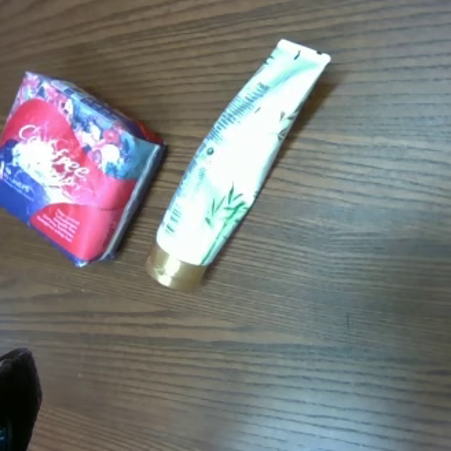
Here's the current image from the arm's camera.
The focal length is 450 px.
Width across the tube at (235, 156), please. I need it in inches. 2.2 inches
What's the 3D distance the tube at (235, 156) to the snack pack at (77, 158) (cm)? 12.8 centimetres
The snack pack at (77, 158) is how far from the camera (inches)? 13.9 inches
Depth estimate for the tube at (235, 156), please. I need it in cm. 33.2 centimetres
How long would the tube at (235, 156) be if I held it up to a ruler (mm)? 210 millimetres
